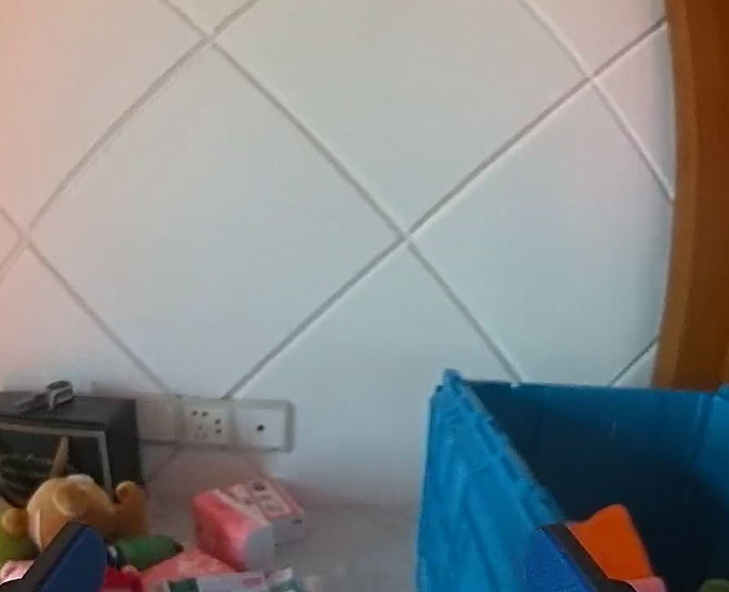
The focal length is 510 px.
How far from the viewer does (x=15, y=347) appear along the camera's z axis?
67.6 cm

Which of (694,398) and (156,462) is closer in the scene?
(694,398)

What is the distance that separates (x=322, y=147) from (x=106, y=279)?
0.365 metres

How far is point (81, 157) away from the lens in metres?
0.655

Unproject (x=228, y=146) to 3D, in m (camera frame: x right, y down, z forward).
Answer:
(-0.185, -0.215, 0.678)

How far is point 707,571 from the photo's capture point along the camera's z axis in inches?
17.41

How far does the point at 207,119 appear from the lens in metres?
0.669

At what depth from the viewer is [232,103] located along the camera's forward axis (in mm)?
670

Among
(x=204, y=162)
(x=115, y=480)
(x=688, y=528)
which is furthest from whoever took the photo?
(x=204, y=162)

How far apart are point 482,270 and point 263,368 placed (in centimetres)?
34.9

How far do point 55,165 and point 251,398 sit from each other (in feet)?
1.544

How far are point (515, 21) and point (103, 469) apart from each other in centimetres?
88.5

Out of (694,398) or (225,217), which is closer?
(694,398)

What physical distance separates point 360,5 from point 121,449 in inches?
28.65

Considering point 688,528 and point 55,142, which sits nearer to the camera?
point 688,528

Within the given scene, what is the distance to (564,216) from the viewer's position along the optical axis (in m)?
0.734

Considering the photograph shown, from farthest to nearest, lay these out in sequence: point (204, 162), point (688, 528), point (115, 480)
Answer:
point (204, 162) > point (115, 480) > point (688, 528)

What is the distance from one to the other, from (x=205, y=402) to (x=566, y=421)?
500 mm

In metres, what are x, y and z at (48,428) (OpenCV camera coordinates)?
(-0.421, 0.165, 0.568)

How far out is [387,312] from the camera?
2.391 feet

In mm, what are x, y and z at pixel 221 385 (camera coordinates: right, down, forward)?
(-210, 129, 719)

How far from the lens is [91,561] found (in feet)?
0.288

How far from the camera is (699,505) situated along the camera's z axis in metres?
0.497
